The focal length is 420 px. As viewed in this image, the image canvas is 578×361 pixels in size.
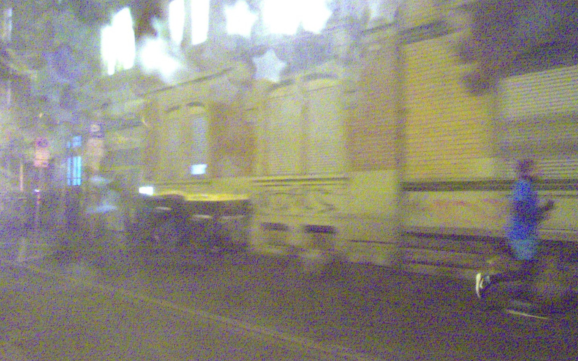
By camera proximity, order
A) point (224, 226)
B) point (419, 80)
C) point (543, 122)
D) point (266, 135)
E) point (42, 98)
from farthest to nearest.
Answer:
1. point (42, 98)
2. point (266, 135)
3. point (224, 226)
4. point (419, 80)
5. point (543, 122)

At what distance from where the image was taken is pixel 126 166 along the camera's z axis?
37.9 ft

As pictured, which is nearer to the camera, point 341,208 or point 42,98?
point 341,208

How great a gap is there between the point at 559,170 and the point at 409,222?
2.32m

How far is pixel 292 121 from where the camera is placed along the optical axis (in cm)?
945

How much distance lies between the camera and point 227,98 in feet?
34.1

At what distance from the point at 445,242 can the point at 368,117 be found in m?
2.59

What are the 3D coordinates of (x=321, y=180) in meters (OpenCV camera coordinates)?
(0.66, -0.01, 8.62)

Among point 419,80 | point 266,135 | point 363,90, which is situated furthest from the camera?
point 266,135

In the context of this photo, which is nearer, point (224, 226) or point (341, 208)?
point (341, 208)

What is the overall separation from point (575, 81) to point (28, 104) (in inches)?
807

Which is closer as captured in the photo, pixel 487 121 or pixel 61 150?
pixel 487 121

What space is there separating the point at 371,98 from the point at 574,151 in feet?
10.7

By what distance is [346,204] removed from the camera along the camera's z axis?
8332 mm

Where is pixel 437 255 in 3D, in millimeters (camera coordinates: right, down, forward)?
(2458, 1224, 7230)

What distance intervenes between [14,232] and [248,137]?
1164 centimetres

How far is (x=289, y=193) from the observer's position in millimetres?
9189

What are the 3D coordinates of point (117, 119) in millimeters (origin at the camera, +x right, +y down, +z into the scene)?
(-5723, -1997, 13738)

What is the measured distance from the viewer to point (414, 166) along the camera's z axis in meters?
7.55

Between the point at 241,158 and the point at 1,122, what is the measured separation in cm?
1730

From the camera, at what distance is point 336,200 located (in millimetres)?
8434

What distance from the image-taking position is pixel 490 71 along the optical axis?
272 inches

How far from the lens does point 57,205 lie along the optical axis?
16.2 metres
